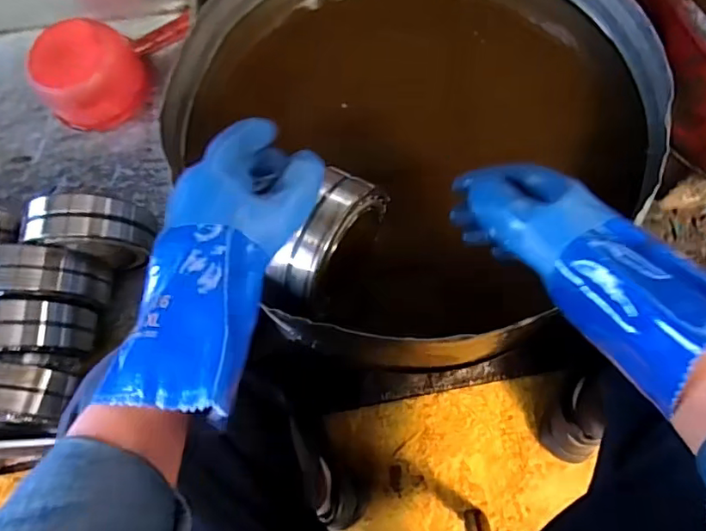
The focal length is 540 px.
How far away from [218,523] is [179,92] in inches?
18.25

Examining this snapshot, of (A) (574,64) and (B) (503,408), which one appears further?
(B) (503,408)

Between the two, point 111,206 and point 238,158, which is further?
point 111,206

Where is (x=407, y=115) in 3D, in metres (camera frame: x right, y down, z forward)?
(0.074, -0.200, 0.714)

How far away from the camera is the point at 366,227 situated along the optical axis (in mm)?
665

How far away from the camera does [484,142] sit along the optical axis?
690mm

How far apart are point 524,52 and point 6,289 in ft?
2.291

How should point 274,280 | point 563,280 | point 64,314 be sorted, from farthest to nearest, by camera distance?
point 64,314, point 274,280, point 563,280

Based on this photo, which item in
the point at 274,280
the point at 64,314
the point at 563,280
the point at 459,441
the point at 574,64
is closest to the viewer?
the point at 563,280

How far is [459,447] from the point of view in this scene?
0.814 meters

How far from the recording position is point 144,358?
0.322 m

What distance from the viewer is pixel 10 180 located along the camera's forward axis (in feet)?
2.827

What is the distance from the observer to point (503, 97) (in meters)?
0.675

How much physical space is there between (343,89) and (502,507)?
632 millimetres

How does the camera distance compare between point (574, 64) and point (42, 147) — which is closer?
point (574, 64)

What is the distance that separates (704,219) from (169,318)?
0.861 metres

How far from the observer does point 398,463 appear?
818 mm

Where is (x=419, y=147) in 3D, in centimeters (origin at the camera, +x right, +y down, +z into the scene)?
(9.1, -15.8, 71.7)

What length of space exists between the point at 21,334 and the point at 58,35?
1.393 ft

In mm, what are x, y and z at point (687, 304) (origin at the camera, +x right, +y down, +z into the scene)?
(199, 23, 308)

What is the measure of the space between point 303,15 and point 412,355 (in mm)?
482

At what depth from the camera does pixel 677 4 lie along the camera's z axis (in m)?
0.593

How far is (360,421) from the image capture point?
83.1 centimetres
